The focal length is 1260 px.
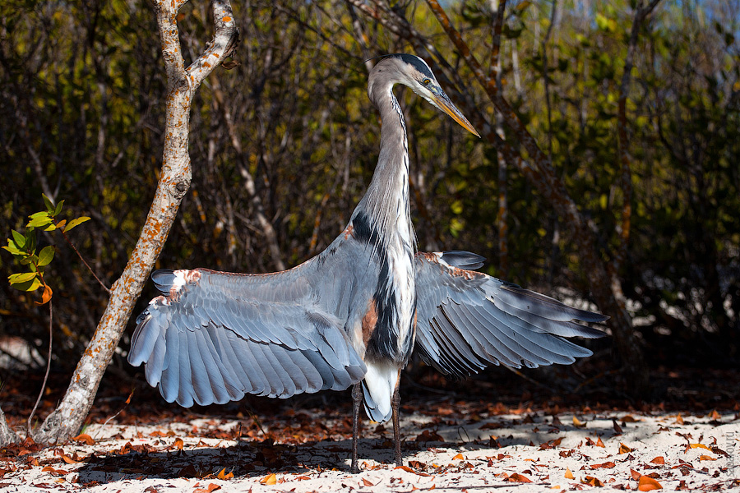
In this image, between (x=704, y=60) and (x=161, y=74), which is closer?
(x=161, y=74)

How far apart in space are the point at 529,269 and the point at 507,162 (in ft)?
9.95

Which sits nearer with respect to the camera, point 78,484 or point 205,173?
point 78,484

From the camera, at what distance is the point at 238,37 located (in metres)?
7.12

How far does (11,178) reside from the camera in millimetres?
10586

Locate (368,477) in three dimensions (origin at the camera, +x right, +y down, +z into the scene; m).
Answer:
(-0.01, 1.12, 6.12)

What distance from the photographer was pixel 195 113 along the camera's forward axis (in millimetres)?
10797

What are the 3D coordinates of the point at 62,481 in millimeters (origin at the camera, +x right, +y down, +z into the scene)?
(-1489, 1135, 6094)

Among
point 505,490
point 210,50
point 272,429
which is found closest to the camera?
point 505,490

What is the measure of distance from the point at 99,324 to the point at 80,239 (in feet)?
16.3

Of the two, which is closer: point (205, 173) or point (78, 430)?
point (78, 430)

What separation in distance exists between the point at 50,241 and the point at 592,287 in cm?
442

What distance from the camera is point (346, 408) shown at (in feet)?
37.1

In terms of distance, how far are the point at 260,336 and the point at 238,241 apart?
4.98 metres

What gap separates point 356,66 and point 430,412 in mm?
3043

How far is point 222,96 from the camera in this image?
10094 millimetres

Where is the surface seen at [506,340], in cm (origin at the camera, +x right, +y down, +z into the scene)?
(79, 54, 724)

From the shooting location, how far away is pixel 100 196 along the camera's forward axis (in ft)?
35.8

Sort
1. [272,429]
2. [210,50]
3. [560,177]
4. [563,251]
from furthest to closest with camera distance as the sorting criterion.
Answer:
1. [563,251]
2. [560,177]
3. [272,429]
4. [210,50]

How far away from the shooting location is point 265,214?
10.7 m

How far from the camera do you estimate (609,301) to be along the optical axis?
939 cm

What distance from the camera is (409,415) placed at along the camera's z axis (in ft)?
34.2

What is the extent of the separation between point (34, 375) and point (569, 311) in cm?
774
